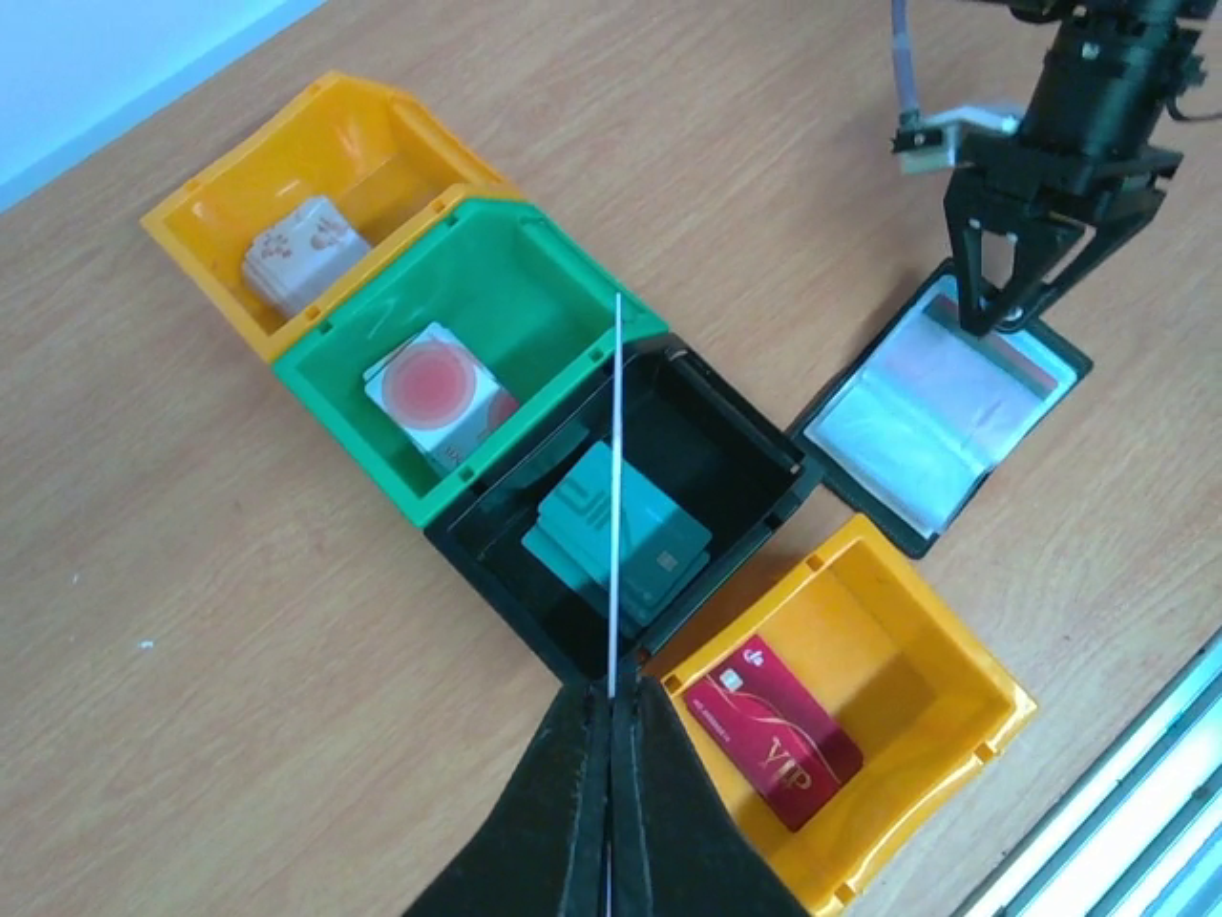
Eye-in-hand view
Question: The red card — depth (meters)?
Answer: 0.402 m

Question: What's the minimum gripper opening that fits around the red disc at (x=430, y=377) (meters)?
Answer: 0.052 m

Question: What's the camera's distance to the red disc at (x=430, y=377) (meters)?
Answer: 0.426 m

